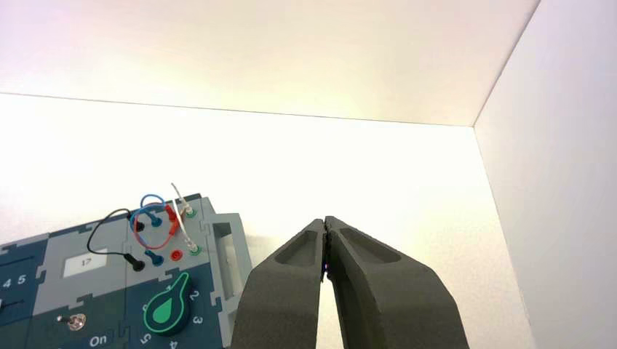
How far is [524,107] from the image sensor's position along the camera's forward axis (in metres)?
0.465

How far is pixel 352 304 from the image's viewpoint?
107mm

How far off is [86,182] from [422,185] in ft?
2.006

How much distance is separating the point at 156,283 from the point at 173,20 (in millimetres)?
437

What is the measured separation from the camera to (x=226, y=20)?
1.715ft

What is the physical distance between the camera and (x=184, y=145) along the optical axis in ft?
2.032

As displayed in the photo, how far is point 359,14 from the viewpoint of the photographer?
0.489 meters

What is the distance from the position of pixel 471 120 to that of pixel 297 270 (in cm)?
64.8

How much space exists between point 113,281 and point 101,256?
42 mm

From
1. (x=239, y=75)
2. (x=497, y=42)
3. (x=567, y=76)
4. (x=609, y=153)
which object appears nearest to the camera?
(x=609, y=153)

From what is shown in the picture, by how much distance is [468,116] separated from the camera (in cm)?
61.4

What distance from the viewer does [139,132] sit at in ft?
2.121

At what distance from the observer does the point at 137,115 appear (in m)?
0.679

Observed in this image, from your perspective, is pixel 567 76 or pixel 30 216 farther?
pixel 30 216

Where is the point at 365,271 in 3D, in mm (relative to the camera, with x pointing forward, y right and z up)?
(83, 17, -26)

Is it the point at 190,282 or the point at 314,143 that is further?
the point at 314,143

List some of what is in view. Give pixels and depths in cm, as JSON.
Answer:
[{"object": "box", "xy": [44, 291], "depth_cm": 35.9}, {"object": "display", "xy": [86, 262], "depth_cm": 38.0}]

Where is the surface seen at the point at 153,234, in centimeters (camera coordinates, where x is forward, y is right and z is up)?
(40.0, -19.5, -7.6)
